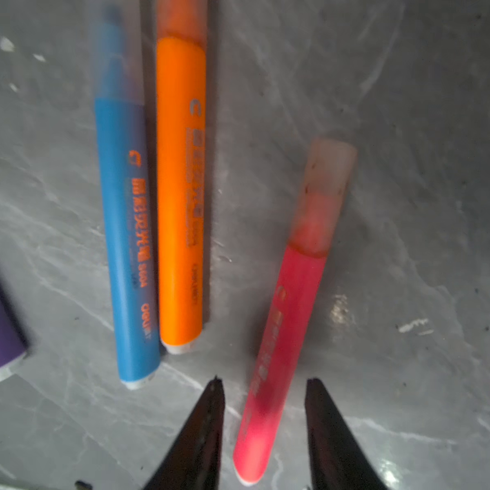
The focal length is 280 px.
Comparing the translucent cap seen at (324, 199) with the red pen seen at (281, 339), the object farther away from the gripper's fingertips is the translucent cap.
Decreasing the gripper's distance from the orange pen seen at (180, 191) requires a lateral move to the left.
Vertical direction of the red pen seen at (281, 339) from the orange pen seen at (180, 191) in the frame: down
